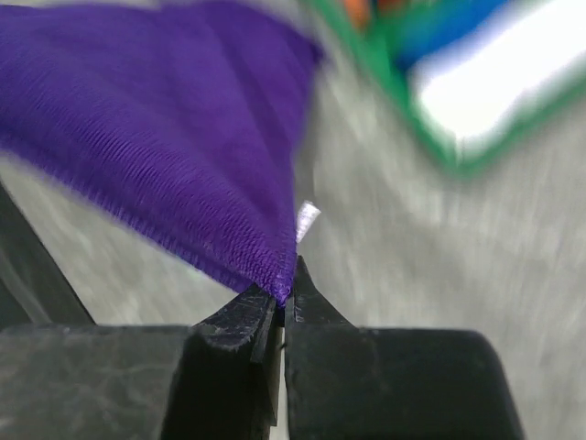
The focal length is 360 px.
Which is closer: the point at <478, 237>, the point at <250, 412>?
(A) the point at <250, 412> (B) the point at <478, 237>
(A) the point at <250, 412>

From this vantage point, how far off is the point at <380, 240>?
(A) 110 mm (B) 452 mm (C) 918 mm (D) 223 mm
(B) 452 mm

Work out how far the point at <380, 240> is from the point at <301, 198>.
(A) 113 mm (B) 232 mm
(A) 113 mm

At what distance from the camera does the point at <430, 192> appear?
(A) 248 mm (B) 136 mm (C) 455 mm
(C) 455 mm

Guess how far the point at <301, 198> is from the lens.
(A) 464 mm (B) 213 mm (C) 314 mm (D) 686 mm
(A) 464 mm

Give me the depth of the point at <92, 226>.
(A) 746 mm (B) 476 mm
(B) 476 mm

